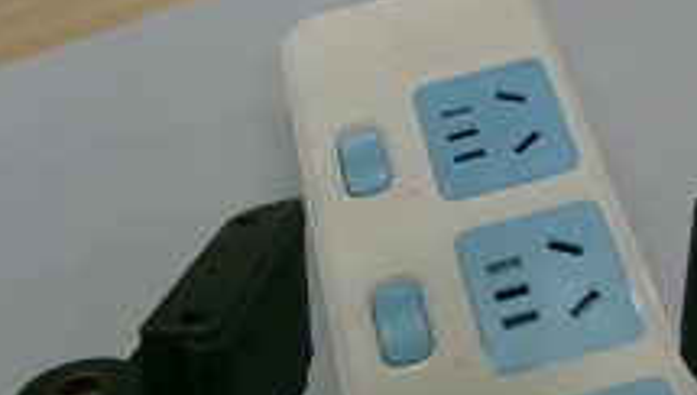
Where in the image can you see the white power strip?
(500, 299)
